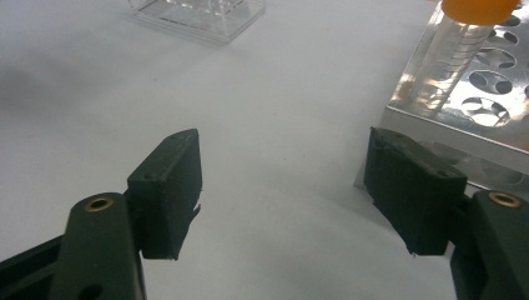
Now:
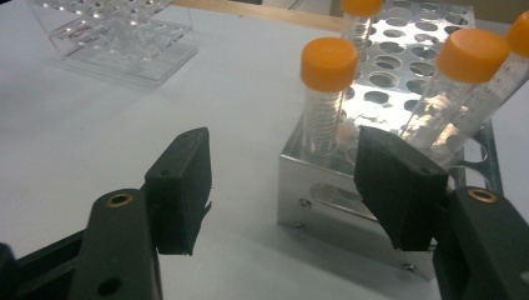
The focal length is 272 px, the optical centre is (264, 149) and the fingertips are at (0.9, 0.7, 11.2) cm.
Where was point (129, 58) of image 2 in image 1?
[201, 12]
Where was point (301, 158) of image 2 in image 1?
[409, 109]
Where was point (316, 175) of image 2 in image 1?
[425, 129]
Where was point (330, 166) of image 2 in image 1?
[444, 119]
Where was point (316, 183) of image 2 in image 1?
[421, 138]
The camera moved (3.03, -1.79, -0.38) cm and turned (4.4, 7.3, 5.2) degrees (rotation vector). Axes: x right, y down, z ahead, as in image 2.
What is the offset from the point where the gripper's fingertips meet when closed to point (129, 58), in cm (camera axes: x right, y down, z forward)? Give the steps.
Same point in image 1: (201, 12)
Lens distortion: small
With the camera's turn undone = (201, 12) rotated by (-4.4, -7.3, -5.2) degrees = (155, 40)
Disparity in x = 155 - 129 = 26 px
Pixels from centre = 155 - 264 = -109 px
Depth = (focal length * move right - pixels from centre * move ahead) / disparity = (272 * 3.03 - (-109) * (-0.38)) / 26 = (824.16 - 41.42) / 26 = 782.74 / 26 = 30.1 cm
Right of the camera ≈ -15.1 cm
Down from the camera ≈ -10.2 cm
From the fingertips = (right, down, depth) - fingertips = (-15.1, -10.2, 30.1) - (0.9, 0.7, 11.2) = (-16.0, -10.9, 18.9) cm
Between the fingers? no
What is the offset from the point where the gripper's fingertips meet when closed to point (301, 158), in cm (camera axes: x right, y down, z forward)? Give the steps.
Same point in image 1: (409, 109)
Lens distortion: small
With the camera's turn undone = (409, 109) rotated by (-4.4, -7.3, -5.2) degrees = (363, 121)
Disparity in x = 363 - 301 = 62 px
Pixels from centre = 363 - 264 = 99 px
Depth = (focal length * move right - pixels from centre * move ahead) / disparity = (272 * 3.03 - 99 * (-0.38)) / 62 = (824.16 - (-37.62)) / 62 = 861.78 / 62 = 13.9 cm
Right of the camera = (x - centre x) * depth / focal length = (301 - 264) * 13.9 / 272 = 1.9 cm
Down from the camera = (y - centre y) * depth / focal length = (158 - 149) * 13.9 / 272 = 0.5 cm
From the fingertips = (right, down, depth) - fingertips = (1.9, 0.5, 13.9) - (0.9, 0.7, 11.2) = (1.0, -0.2, 2.7) cm
Between the fingers? no
